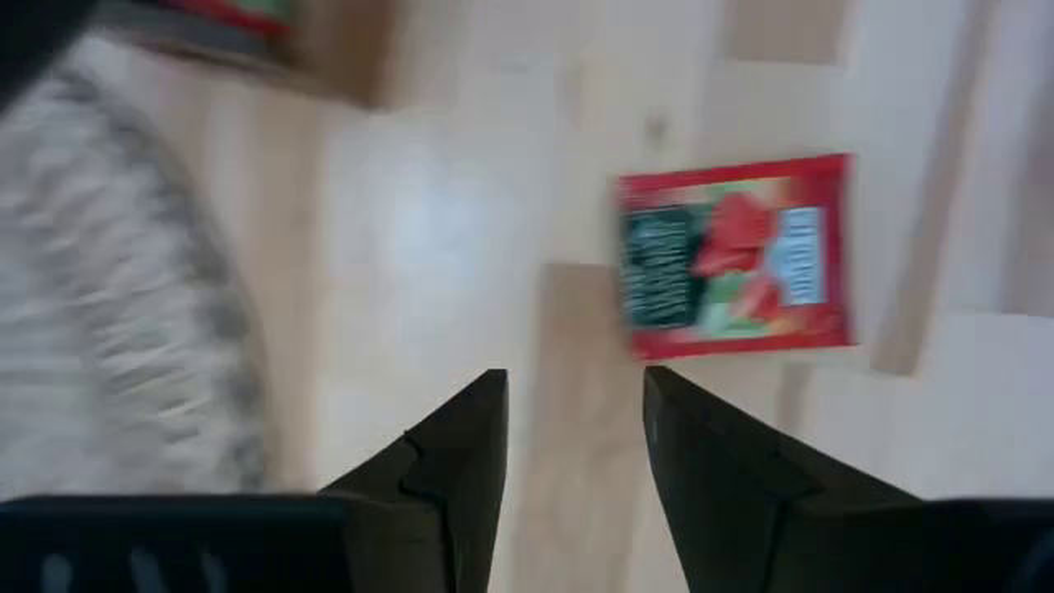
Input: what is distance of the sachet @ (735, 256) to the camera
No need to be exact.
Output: 18 cm
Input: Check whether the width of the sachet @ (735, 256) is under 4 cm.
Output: no
